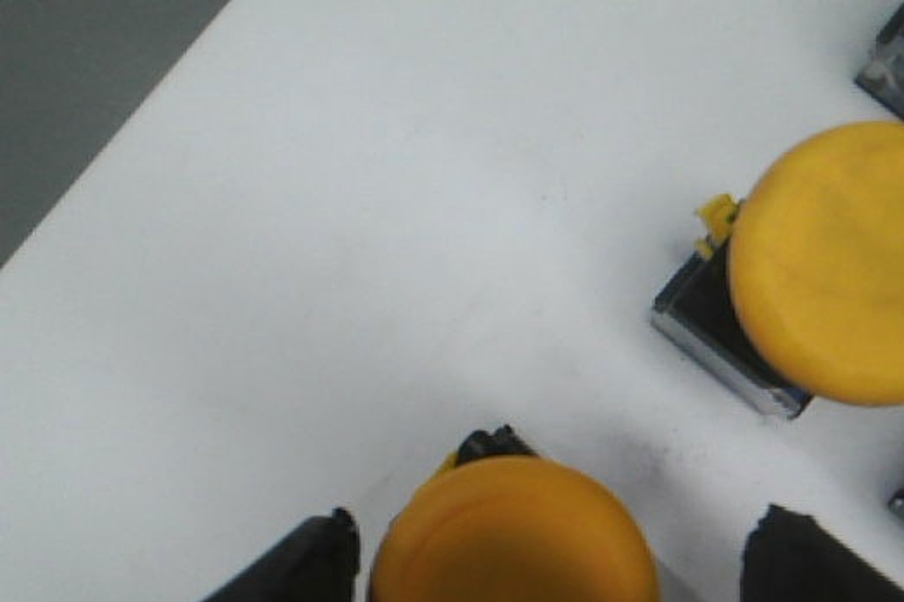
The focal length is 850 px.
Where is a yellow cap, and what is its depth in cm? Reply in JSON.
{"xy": [877, 258], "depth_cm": 11.1}
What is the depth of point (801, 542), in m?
0.108
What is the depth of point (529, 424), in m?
0.185
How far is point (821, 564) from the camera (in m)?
0.102
